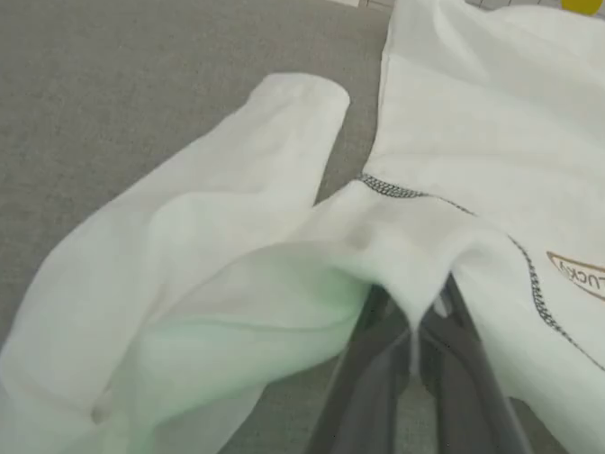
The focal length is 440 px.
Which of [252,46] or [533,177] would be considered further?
[252,46]

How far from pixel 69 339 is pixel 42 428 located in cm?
2.8

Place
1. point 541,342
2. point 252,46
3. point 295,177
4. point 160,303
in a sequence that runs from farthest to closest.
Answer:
point 252,46 → point 295,177 → point 160,303 → point 541,342

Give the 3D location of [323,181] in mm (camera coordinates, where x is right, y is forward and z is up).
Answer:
(10, 220, 23)

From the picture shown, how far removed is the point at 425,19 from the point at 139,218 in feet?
0.631

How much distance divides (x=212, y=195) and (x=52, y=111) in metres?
0.107

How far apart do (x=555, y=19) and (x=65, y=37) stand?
0.298 metres

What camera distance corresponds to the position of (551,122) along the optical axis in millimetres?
252

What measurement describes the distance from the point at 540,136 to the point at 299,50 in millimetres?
157

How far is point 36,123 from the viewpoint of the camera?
23.0 centimetres

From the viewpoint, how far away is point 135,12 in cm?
28.3

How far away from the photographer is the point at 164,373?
0.126 metres

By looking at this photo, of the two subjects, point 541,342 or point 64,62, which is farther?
point 64,62

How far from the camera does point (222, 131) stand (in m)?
0.214

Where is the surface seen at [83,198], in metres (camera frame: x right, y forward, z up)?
(-0.091, 0.210, 0.012)

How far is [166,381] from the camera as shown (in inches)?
5.00

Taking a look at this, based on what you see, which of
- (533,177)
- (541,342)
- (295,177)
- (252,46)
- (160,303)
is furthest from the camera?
(252,46)

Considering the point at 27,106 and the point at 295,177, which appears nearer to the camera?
the point at 295,177

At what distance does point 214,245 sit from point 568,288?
0.533 feet

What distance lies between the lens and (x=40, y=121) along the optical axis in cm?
23.1

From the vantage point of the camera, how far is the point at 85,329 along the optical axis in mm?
155

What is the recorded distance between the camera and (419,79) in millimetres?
260

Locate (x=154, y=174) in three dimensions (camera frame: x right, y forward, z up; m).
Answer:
(-0.060, 0.200, 0.022)
